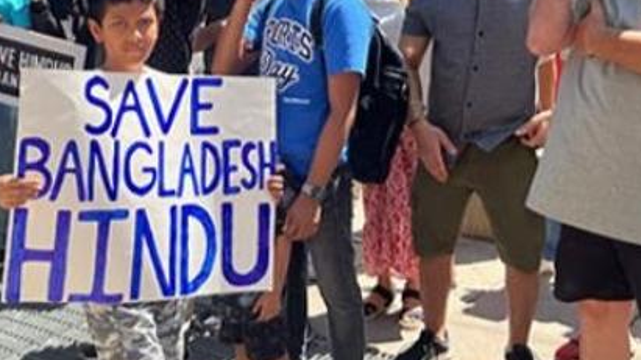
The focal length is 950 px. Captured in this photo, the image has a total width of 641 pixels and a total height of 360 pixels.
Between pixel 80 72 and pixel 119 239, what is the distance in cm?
46

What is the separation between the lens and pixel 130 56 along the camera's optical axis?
2.59 m

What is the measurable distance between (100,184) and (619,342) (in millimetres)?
1601

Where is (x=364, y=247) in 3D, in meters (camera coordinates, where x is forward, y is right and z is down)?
(4.39, 0.19, 0.30)

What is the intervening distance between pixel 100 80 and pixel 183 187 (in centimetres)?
39

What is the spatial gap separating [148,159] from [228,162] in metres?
0.25

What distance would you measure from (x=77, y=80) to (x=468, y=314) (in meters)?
2.47

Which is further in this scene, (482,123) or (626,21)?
(482,123)

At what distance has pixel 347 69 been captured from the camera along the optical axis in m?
2.79

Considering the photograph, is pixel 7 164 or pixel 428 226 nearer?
pixel 428 226

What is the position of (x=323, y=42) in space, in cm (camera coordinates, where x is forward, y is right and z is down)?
(284, 1, -41)

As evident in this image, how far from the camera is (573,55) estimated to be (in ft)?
9.04

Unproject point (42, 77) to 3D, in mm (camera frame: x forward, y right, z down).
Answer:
(2426, -727, -270)

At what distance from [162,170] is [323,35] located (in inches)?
25.3

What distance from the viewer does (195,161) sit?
2664 mm

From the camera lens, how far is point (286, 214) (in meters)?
2.95

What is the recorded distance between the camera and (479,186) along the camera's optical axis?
3.51 m

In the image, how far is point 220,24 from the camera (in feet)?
11.8

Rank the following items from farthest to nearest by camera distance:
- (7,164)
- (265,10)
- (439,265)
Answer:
1. (7,164)
2. (439,265)
3. (265,10)

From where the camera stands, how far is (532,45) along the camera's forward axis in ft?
8.99

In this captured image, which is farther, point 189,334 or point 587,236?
point 189,334

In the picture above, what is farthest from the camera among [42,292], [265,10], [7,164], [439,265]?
[7,164]

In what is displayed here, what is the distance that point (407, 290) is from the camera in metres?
4.35
